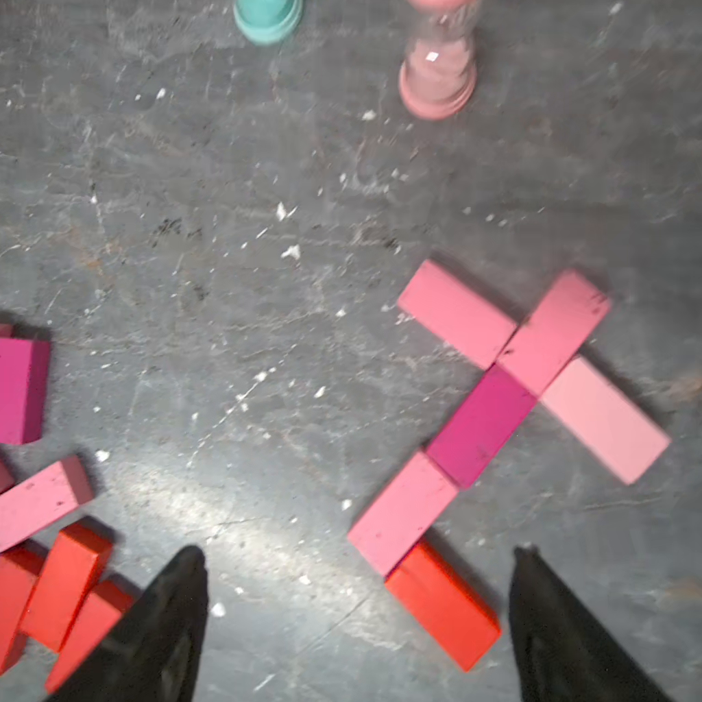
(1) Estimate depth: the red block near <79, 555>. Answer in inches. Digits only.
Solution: 10.5
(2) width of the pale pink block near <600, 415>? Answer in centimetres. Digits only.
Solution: 3.0
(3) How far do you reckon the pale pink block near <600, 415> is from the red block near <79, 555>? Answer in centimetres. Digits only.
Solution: 29.7
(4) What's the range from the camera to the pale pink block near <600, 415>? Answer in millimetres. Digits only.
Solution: 231
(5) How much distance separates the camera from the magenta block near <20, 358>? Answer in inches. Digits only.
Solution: 11.1
